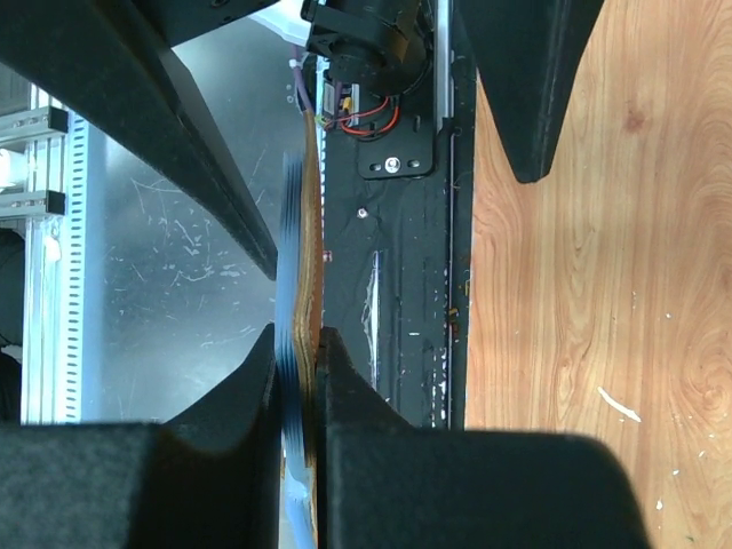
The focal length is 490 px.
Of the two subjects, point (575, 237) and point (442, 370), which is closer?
point (575, 237)

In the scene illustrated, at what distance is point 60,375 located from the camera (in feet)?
2.005

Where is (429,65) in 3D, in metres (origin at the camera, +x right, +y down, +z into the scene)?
(0.053, -0.177, 0.421)

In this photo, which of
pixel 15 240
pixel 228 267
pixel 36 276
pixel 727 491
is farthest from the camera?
pixel 15 240

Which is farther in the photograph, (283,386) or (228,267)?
(228,267)

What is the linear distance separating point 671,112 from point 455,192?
161 mm

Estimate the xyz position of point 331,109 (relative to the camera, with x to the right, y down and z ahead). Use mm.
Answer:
(-34, -158, 469)

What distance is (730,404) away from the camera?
349mm

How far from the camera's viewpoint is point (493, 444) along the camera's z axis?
0.112 feet

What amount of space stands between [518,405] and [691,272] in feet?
0.506

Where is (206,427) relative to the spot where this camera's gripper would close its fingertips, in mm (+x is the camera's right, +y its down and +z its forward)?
(-6, 4, -76)

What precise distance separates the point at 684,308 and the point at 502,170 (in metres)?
0.162

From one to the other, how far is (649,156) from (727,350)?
0.473 ft

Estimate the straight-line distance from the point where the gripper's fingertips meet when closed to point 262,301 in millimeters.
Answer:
353

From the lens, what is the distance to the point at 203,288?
1.710ft

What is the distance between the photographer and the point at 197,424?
73 millimetres

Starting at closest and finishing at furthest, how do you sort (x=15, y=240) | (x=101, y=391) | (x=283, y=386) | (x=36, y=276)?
(x=283, y=386) < (x=101, y=391) < (x=36, y=276) < (x=15, y=240)

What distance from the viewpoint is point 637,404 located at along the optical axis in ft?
1.212

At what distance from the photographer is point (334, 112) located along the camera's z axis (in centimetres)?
46.7

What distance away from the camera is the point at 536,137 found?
0.148 meters

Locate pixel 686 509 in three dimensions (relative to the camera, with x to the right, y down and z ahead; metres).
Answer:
(0.220, 0.162, 0.357)

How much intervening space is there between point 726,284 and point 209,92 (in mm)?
496

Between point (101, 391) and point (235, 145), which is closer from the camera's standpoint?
point (235, 145)

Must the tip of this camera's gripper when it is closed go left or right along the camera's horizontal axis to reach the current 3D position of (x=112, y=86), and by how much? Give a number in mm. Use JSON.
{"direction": "left", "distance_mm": 29}

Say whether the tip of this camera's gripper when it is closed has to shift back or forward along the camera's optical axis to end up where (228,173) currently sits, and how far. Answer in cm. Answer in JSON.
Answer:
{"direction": "back", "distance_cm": 2.8}

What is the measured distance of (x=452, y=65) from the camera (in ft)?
1.420
